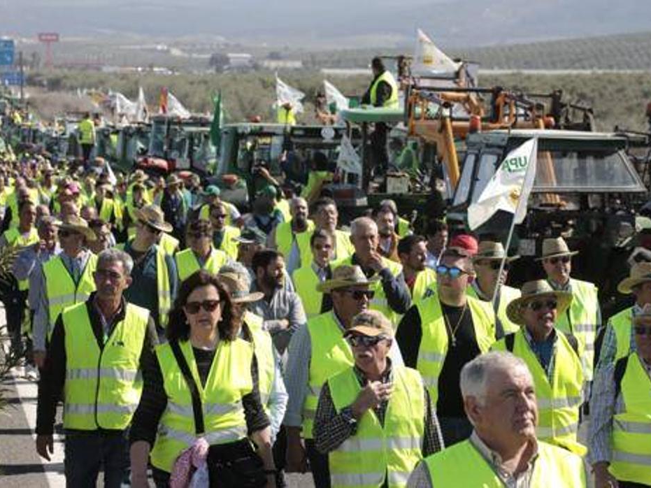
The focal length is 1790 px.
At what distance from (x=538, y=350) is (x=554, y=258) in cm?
236

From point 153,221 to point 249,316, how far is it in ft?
10.7

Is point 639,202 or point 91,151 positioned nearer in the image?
point 639,202

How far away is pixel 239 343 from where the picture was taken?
25.4 ft

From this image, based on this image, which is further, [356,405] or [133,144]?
[133,144]

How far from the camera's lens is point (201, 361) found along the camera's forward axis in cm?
750

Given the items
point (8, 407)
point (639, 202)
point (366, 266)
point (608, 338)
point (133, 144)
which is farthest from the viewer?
point (133, 144)

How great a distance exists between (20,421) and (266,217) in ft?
12.7

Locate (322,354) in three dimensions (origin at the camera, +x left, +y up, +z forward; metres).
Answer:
(0.01, -0.52, 8.31)

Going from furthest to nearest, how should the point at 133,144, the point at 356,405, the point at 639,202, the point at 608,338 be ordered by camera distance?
the point at 133,144 → the point at 639,202 → the point at 608,338 → the point at 356,405

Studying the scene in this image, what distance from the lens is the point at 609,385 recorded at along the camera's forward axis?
25.9 feet

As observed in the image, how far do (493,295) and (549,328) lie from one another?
1819 mm

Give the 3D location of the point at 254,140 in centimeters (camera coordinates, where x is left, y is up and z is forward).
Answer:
(104, 151, 2605)

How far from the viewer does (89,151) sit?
47522mm

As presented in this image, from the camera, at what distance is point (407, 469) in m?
7.09

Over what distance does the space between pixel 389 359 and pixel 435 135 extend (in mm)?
12890

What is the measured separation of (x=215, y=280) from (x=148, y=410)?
63 centimetres

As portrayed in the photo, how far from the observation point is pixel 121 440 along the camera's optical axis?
903 centimetres

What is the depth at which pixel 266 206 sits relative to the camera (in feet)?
54.0

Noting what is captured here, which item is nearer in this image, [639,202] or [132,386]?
[132,386]

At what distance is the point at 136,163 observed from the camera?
33987mm

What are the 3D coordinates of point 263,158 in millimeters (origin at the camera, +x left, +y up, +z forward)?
(897, 1249, 26045)

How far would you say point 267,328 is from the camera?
10161 mm
